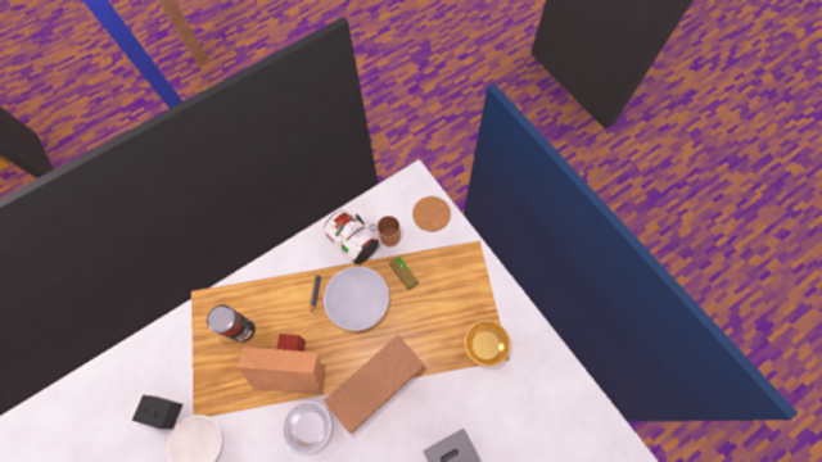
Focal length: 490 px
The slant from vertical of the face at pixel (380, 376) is 90 deg.
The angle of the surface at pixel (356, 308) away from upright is 90 deg.
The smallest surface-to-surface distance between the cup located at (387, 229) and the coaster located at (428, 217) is 4.2 cm.
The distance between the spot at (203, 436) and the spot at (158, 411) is 10.1 cm.
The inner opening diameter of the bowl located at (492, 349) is 8.8 cm.
